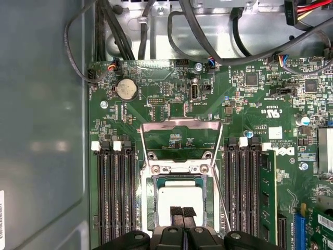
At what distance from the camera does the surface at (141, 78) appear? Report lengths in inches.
8.1
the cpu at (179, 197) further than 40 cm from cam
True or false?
False.
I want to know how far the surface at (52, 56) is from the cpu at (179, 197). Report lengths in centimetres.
15.8
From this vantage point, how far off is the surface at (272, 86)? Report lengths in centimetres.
20.1
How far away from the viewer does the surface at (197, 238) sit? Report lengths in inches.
3.8
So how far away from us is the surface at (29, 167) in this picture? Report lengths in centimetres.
12.4
